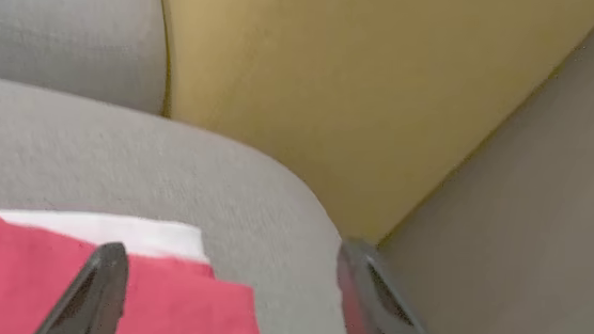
From the camera, the point at (550,296) is more distant than the point at (25,127) by nineteen centimetres.
Looking through the camera, the point at (55,13) is about forty-three centimetres away.
The picture puts the point at (16,17) at a depth of forty-one centimetres.
